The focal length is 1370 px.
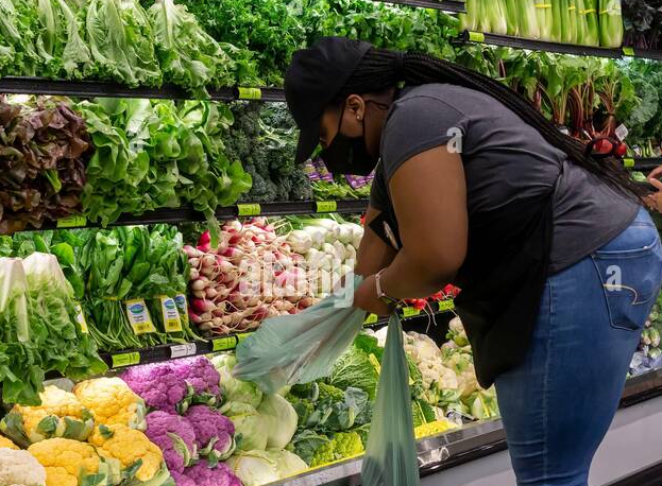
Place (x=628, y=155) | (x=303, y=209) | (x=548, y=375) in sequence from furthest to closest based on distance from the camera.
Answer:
(x=628, y=155) → (x=303, y=209) → (x=548, y=375)

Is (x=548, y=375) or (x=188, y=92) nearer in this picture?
(x=548, y=375)

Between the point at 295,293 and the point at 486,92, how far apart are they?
1655 millimetres

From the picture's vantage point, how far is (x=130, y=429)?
4304 mm

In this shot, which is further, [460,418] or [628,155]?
[628,155]

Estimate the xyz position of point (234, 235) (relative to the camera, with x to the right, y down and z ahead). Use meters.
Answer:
(-0.36, -0.03, 5.13)

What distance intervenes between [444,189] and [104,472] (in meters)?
1.42

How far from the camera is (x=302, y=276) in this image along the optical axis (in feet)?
17.5

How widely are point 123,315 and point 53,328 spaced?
1.51ft

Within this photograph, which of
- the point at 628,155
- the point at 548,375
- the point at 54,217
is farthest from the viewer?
the point at 628,155

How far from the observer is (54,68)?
14.2 feet

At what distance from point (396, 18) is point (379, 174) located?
85.8 inches

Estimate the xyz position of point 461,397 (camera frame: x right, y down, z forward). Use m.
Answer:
(0.55, 0.65, 5.70)

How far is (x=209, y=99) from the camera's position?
4.85 m

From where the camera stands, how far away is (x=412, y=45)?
5.87m

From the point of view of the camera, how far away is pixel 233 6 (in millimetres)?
5014

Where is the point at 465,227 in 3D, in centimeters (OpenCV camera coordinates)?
(34, -4, 343)

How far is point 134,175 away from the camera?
175 inches

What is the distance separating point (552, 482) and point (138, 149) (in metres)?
1.74

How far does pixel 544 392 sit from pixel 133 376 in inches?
65.2

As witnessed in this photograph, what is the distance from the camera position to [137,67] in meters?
4.56

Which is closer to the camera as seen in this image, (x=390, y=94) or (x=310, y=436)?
(x=390, y=94)

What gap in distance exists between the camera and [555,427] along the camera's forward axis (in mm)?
3657
